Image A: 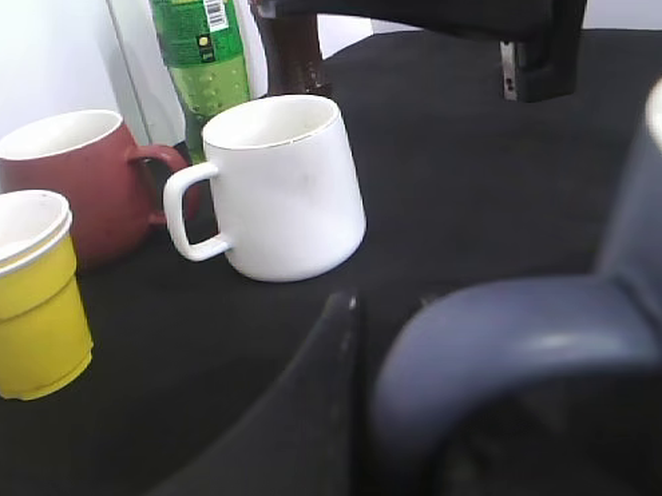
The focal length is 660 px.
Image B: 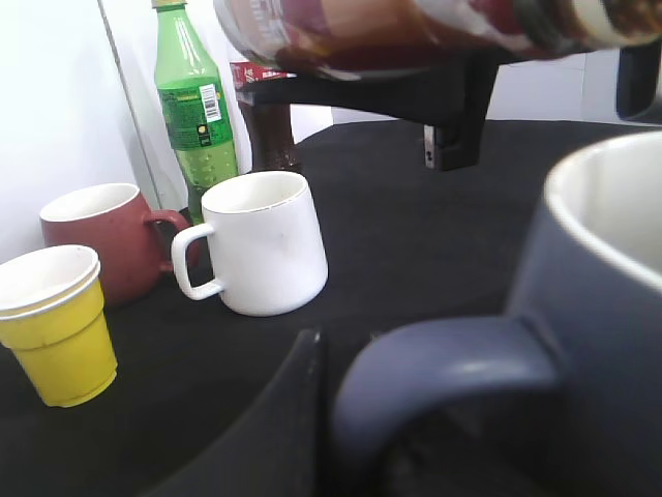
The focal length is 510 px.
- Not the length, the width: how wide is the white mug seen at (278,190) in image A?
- 11.1cm
